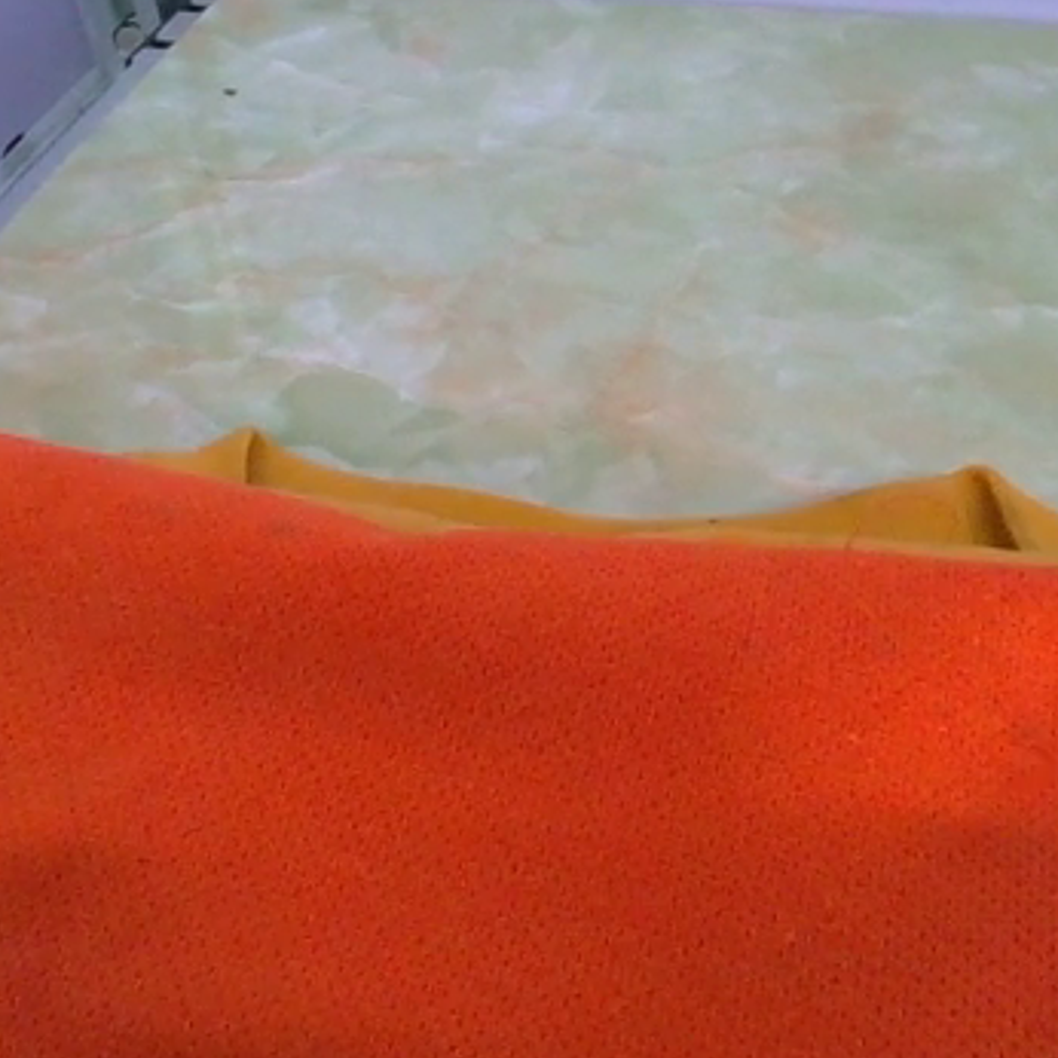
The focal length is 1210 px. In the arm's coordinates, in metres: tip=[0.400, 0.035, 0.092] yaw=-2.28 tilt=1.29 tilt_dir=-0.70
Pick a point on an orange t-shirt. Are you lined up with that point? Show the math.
Orange t-shirt: at (466, 824)
Spot straight below the gripper: (544, 1041)
Gap right in the image ≈ -0.009 m
Gap up in the image ≈ 0.023 m
Image right, in the arm's axes = (cos(yaw), sin(yaw)) = (cos(-2.28), sin(-2.28)) = (-0.651, -0.759)
Image up, in the arm's axes = (-sin(yaw), cos(yaw)) = (0.759, -0.651)
Move = gap right × image right + gap up × image up = -0.009 × (-0.651, -0.759) + 0.023 × (0.759, -0.651) = (0.023, -0.008) m
New position = tip + move = (0.400, 0.035) + (0.023, -0.008) = (0.423, 0.027) m
Length of the move = √(0.023² + (-0.008)²) = 0.024 m
Lined up (within 0.02 m)? 0.024 ≥ 0.02, so no
